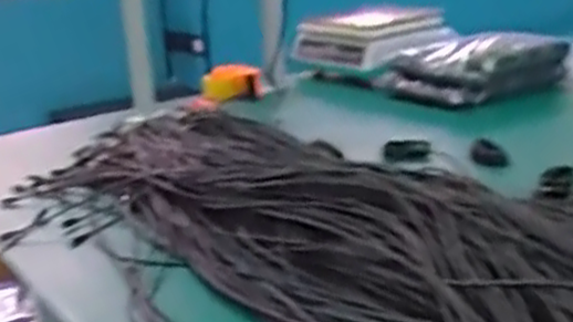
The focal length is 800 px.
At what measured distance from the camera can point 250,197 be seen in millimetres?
1024

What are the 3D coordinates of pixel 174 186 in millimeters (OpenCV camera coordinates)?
(-155, 35, 1100)

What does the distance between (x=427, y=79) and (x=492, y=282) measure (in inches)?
40.56

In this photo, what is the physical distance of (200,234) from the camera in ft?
3.17

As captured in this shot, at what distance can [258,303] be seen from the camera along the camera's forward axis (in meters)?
0.80

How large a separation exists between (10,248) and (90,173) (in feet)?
1.04

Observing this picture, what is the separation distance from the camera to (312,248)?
34.91 inches

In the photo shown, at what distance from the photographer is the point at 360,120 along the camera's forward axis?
5.503 feet

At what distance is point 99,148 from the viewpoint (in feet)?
4.55

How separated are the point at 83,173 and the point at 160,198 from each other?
31.3cm

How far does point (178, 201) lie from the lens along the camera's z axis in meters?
1.08

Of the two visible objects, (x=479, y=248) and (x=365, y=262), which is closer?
(x=479, y=248)

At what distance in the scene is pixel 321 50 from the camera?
206.2 centimetres

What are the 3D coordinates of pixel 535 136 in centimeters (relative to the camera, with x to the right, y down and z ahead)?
(46.2, -4.4, 154.4)

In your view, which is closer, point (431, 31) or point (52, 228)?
point (52, 228)

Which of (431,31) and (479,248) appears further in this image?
(431,31)

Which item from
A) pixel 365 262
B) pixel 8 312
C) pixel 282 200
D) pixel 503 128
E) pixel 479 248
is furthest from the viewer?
pixel 8 312

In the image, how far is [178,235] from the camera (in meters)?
0.97

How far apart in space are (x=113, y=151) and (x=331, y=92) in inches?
27.25

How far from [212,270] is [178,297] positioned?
0.155 ft

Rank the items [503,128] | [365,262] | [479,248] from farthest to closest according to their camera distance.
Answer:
1. [503,128]
2. [365,262]
3. [479,248]

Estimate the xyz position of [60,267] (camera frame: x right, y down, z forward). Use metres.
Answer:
(-0.294, 0.138, 1.019)

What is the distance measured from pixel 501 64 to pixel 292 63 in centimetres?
62.9
